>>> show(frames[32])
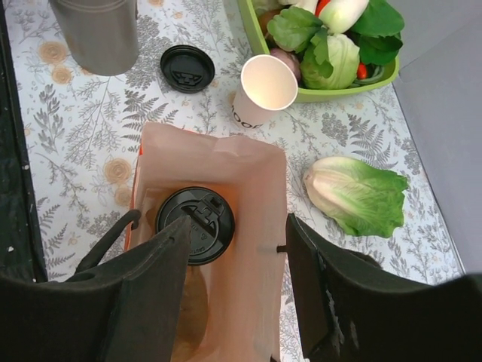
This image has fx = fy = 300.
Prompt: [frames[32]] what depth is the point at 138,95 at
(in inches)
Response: 19.0 inches

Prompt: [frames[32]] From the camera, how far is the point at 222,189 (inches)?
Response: 13.8 inches

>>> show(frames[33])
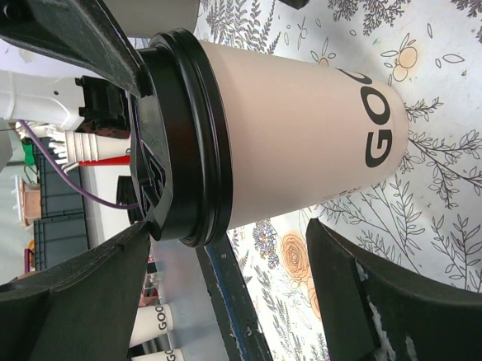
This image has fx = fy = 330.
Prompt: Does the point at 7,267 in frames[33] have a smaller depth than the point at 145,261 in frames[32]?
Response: No

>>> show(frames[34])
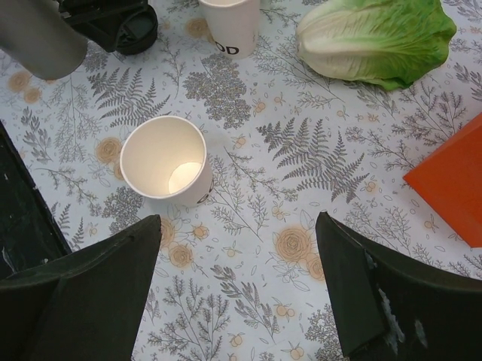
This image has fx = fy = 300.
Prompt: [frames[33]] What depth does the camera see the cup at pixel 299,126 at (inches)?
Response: 4.8 inches

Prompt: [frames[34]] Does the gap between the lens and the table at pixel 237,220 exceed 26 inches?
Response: No

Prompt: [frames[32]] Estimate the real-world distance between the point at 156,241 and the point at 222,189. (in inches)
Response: 9.6 inches

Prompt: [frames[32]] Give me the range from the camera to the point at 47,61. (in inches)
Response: 17.9 inches

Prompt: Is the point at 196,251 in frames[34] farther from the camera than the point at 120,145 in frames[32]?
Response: No

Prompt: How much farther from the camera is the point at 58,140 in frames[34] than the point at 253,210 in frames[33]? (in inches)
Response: 12.4 inches

